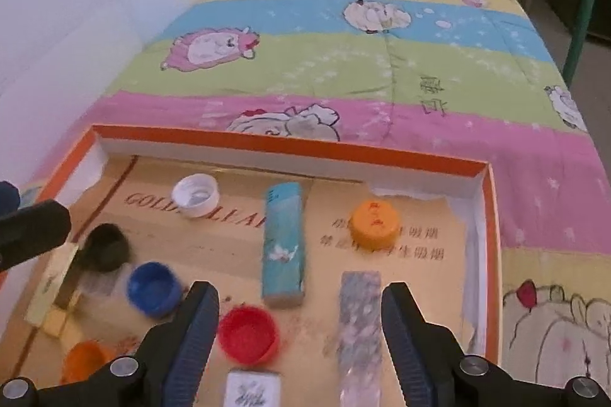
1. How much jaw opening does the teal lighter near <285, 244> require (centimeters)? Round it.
2 cm
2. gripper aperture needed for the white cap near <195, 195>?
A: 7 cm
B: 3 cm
B
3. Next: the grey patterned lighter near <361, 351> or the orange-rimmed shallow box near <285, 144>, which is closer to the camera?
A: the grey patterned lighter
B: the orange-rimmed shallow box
A
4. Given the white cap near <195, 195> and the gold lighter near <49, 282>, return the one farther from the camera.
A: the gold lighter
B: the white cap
B
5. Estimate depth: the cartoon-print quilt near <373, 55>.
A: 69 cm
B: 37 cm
B
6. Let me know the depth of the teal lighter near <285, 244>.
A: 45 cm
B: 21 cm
B
